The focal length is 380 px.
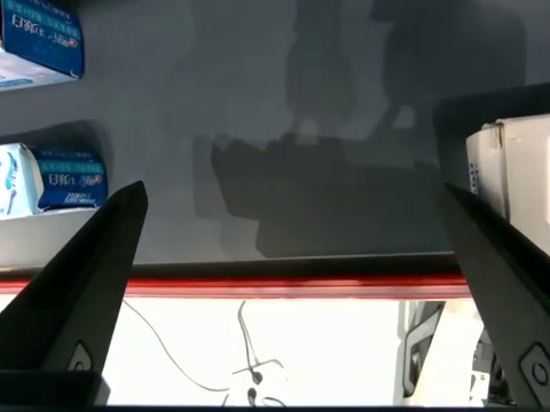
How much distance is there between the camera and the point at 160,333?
119.4 centimetres

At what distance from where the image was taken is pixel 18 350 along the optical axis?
0.07 meters

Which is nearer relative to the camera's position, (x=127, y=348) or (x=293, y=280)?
(x=293, y=280)

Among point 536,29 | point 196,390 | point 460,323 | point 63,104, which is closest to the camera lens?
point 536,29

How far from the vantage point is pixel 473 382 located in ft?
2.57

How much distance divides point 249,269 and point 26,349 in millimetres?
107

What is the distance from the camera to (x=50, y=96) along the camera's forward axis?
0.616ft

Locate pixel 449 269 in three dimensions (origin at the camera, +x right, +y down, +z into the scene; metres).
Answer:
(0.069, 0.025, 0.149)

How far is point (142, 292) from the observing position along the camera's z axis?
18.8 cm

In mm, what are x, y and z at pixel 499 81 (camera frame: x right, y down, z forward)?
(77, -43, 130)

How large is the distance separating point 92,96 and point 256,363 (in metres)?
1.09

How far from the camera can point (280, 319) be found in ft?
3.52

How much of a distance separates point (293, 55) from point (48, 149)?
11.3 cm

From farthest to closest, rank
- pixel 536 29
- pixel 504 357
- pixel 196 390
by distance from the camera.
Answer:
pixel 196 390 > pixel 536 29 > pixel 504 357

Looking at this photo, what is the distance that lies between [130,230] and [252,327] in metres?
1.05

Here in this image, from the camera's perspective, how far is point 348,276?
0.16m

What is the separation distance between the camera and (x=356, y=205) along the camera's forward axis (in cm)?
15.0

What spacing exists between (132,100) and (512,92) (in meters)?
0.16

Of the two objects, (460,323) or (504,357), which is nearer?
(504,357)

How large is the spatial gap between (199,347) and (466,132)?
46.22 inches

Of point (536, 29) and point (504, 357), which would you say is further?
point (536, 29)

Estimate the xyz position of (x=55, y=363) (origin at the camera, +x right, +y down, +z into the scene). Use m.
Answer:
(-0.043, 0.031, 0.071)

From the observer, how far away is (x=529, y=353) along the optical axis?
0.08 meters
